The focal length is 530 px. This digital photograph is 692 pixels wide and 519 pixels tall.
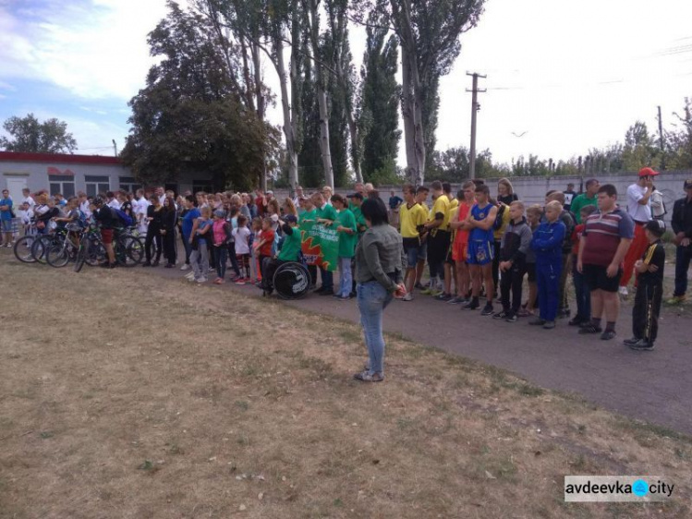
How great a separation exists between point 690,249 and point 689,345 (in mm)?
2613

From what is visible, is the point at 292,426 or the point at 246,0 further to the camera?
the point at 246,0

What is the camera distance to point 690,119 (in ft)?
71.1

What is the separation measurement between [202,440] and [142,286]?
736 cm

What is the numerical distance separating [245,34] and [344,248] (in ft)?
62.3

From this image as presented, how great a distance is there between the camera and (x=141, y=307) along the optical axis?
8.82 metres

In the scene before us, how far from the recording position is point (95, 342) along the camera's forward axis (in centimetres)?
689

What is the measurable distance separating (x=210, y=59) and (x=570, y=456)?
105 feet

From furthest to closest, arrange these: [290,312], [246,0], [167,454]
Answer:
[246,0]
[290,312]
[167,454]

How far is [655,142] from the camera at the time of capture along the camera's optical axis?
117ft

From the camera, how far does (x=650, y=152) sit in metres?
30.0

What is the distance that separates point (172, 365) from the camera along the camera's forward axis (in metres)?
5.98

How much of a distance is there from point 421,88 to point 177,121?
15.4 meters

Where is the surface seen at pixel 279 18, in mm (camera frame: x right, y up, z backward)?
(-2997, 10841, -23987)

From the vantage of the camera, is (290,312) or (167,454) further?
(290,312)

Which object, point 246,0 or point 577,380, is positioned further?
point 246,0

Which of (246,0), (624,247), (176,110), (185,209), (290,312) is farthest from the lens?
(176,110)

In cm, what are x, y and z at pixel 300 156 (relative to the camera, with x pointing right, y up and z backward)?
(-322, 733, -3788)

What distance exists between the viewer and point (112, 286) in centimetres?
1088

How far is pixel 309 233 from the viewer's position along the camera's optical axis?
9.90m

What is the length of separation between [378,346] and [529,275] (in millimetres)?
3648

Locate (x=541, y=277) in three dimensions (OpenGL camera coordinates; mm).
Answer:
(2722, -251, -7396)

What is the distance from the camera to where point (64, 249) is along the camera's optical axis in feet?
44.4
